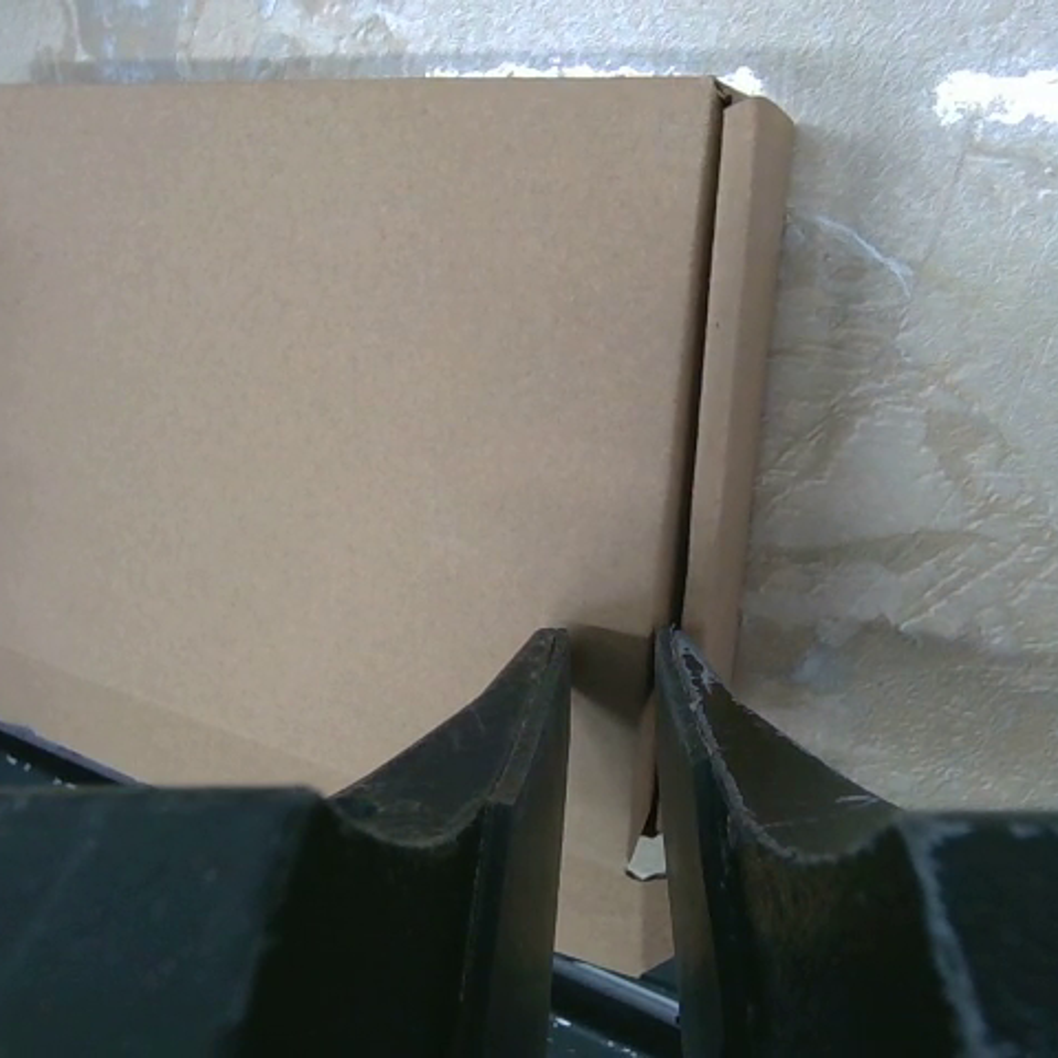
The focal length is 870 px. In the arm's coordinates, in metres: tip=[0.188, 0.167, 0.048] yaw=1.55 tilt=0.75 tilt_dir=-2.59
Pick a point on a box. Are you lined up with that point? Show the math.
Box: at (349, 384)
Going straight down, the gripper lands at: (611, 646)
Gap right in the image ~ -0.052 m
Gap up in the image ~ 0.043 m
Image right, in the arm's axes = (cos(yaw), sin(yaw)) = (cos(1.55), sin(1.55)) = (0.021, 1.000)
Image up, in the arm's axes = (-sin(yaw), cos(yaw)) = (-1.000, 0.021)
Move = gap right * image right + gap up * image up = -0.052 * (0.021, 1.000) + 0.043 * (-1.000, 0.021) = (-0.044, -0.051) m
Goal = tip + move = (0.188, 0.167) + (-0.044, -0.051) = (0.144, 0.116) m
Distance to move = sqrt((-0.044)**2 + (-0.051)**2) = 0.067 m
Lined up (within 0.02 m)? 0.067 >= 0.02, so no
